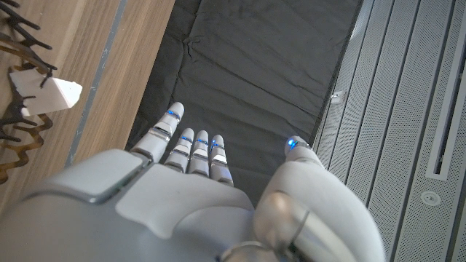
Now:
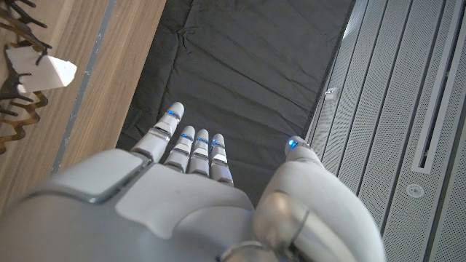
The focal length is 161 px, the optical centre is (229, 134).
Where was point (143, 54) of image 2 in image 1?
[148, 65]
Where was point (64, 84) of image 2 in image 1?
[69, 105]
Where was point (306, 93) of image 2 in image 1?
[313, 99]
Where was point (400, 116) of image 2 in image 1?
[411, 119]
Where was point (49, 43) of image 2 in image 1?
[54, 63]
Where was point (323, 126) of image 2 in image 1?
[330, 131]
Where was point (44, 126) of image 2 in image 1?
[50, 146]
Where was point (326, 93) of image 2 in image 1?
[332, 97]
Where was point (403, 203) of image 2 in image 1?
[418, 211]
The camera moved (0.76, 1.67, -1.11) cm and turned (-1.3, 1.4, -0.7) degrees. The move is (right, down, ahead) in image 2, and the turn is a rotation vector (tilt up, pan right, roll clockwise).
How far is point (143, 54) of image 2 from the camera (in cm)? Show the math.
In image 1: (148, 65)
Lens distortion: small, but non-square pixels can throw off triangulation
Depth by eye ~ 48.6 cm
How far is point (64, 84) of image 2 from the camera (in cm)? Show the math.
In image 1: (69, 105)
Lens distortion: small
Without the rotation = (69, 105) rotated by (1.3, -1.4, 0.7) degrees = (61, 98)
Parallax in y = 98 - 84 = 14 px
Pixels from centre = 98 - 134 = -36 px
Depth = (focal length * move down - pixels from centre * move ahead) / parallax = (161 * 1.67 - (-36) * (-1.11)) / 14 = (268.87 - 39.96) / 14 = 228.91 / 14 = 16.4 cm
